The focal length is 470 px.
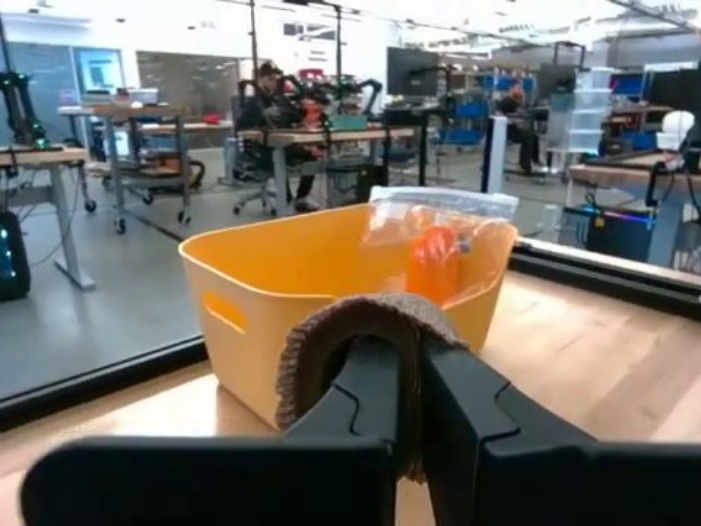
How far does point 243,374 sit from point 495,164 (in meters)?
3.781

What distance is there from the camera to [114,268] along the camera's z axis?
318.1 centimetres

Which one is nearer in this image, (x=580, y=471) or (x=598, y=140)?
(x=580, y=471)

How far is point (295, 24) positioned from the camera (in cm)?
462.4

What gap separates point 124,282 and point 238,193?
2.359m

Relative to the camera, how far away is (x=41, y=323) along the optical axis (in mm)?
2384

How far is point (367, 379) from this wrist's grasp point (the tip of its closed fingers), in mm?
34

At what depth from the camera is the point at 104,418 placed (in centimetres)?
35.7

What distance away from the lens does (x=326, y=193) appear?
12.800ft

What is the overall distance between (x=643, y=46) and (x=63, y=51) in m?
5.425

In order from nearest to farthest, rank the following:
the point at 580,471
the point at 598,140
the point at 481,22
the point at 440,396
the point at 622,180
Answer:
the point at 580,471 < the point at 440,396 < the point at 622,180 < the point at 598,140 < the point at 481,22

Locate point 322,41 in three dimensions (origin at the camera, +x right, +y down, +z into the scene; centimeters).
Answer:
(-28.4, -220.1, 470.9)

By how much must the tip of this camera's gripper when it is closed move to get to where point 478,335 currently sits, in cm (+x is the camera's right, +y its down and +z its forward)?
(10.5, 4.6, 32.2)

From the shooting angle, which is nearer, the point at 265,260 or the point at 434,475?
the point at 434,475

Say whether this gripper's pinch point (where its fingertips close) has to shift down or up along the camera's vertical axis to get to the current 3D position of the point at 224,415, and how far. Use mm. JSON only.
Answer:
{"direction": "down", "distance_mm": 98}

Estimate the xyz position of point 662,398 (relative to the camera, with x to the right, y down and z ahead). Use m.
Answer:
(0.258, 0.112, 0.383)

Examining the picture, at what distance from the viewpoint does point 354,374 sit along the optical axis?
0.078 meters

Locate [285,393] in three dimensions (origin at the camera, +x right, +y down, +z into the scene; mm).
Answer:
(-14, 28, 101)

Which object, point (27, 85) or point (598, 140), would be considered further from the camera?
point (598, 140)

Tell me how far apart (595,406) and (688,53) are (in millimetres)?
5681

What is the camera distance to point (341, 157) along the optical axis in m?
3.835

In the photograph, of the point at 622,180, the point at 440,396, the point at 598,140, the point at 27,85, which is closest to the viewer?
the point at 440,396

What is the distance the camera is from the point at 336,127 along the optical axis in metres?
3.618

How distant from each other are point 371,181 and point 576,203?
1.819 metres

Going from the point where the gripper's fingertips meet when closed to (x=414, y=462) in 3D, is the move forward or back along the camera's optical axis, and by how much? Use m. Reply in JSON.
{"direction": "back", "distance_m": 0.019}

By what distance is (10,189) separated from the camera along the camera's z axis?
269.5 cm

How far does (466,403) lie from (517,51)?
5.454m
